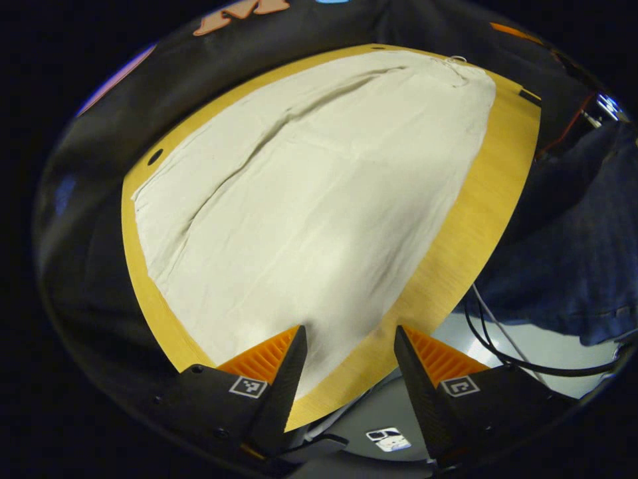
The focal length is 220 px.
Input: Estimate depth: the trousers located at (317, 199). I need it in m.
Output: 0.166 m
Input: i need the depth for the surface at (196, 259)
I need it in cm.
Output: 18.3 cm
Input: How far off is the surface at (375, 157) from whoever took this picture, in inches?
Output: 6.5 in
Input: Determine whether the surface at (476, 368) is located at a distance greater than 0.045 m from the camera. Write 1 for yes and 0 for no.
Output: 1
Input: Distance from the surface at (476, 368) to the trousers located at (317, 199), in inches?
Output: 6.6 in
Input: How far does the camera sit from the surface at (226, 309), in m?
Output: 0.164 m
